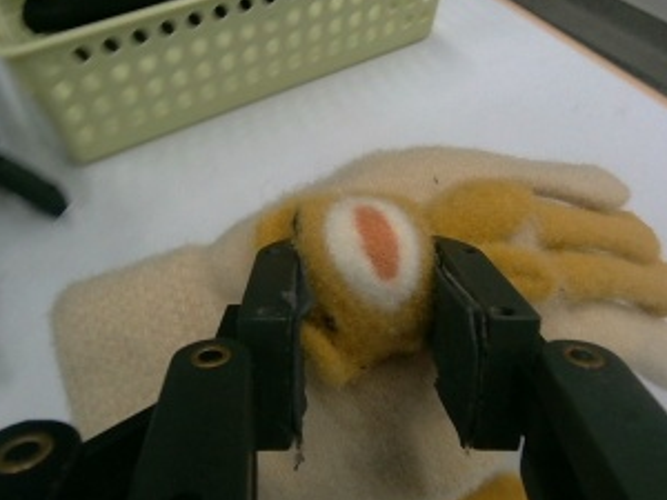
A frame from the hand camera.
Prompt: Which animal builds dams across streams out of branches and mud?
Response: Beavers build dams out of branches and mud.

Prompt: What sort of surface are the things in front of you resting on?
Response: A plain white tabletop

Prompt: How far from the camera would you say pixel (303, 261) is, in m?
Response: 0.091 m from the camera.

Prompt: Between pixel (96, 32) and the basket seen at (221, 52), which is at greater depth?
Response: It would be the basket seen at (221, 52).

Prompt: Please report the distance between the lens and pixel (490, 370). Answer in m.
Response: Pixel (490, 370) sits about 0.072 m away.

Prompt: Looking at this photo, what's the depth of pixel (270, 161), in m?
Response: Approximately 0.292 m.

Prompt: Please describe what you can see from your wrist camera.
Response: My dark gripper is closed around a fuzzy mustard-yellow item, with cream fabric shaped like a glove beneath it. A pale green plastic basket with holes in its side stands behind them.

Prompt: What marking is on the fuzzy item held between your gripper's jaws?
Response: It has a white oval patch with an orange-red oval in the middle.

